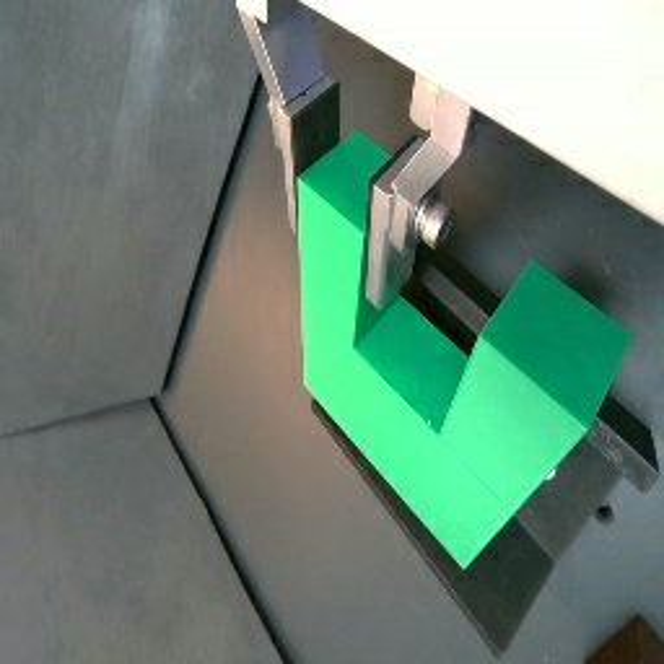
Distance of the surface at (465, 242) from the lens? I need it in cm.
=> About 20.3 cm.
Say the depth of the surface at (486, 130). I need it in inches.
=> About 7.7 in.
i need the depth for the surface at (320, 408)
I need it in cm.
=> About 21.7 cm.
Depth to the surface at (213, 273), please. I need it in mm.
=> About 322 mm.
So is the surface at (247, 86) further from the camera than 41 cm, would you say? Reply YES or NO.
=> NO.
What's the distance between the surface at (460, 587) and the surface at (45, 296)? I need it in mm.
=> About 340 mm.
